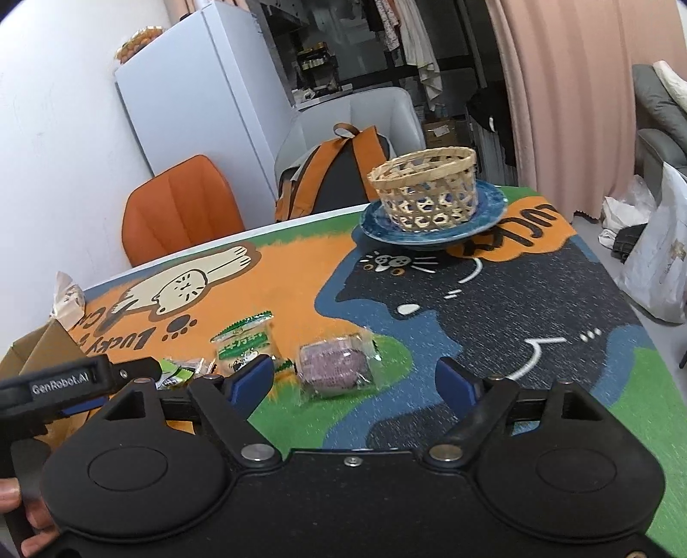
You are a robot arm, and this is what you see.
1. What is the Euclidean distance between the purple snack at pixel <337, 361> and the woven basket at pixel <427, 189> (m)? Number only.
0.165
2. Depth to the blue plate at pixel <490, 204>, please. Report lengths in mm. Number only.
297
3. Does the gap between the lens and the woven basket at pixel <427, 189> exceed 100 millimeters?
Yes.
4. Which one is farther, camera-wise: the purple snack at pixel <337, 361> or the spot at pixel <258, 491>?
purple snack at pixel <337, 361>
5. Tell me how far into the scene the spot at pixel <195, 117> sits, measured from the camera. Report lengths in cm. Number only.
93.2
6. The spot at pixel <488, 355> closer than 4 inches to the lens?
No.
